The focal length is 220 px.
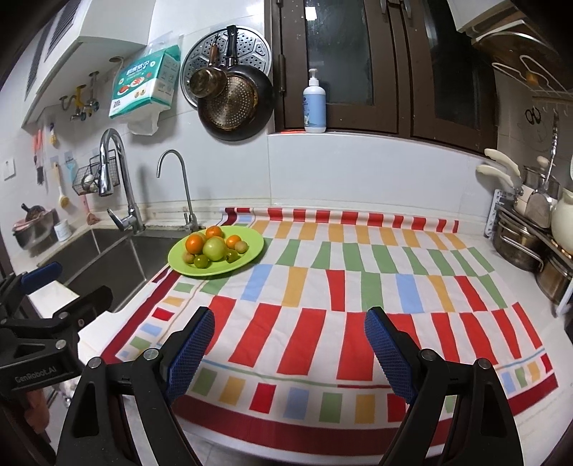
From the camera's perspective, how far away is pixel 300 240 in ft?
1.734

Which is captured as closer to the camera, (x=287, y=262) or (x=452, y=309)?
(x=452, y=309)

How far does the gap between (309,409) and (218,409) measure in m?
0.099

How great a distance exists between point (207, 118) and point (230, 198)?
0.260 m

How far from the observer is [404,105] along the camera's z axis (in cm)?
48.4

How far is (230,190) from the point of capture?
0.648m

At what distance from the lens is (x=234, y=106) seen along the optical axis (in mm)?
479

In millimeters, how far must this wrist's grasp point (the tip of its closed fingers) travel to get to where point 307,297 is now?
228

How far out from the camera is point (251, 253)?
451mm

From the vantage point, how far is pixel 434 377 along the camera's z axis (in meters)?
0.054

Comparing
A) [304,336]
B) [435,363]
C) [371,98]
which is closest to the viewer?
[435,363]

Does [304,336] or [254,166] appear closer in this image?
[304,336]

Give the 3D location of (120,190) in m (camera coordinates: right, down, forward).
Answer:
(-0.728, -0.244, 0.726)

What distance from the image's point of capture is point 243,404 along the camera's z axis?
0.193 meters

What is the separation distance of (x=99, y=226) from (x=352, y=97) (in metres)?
1.189

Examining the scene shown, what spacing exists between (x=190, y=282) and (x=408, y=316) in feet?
1.262

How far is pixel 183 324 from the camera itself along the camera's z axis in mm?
297

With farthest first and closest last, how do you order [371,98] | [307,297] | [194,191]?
[194,191] → [371,98] → [307,297]

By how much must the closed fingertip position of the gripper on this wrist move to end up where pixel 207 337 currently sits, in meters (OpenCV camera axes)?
(-0.042, 0.009, -0.031)

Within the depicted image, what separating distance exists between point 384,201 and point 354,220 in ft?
0.345

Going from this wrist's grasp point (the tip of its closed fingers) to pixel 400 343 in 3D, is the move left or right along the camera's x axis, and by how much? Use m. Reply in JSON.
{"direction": "right", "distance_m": 0.044}

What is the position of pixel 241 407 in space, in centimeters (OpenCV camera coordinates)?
(-5.3, 17.5, 19.0)

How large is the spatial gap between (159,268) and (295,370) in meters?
0.413

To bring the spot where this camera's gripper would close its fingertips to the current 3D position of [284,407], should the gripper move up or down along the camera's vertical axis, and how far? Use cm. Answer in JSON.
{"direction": "down", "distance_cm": 13.6}

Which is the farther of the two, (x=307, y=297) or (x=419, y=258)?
(x=419, y=258)

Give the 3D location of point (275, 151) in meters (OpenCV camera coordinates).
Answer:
(-0.039, -0.262, 0.567)

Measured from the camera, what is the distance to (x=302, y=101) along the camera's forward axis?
54.1 cm
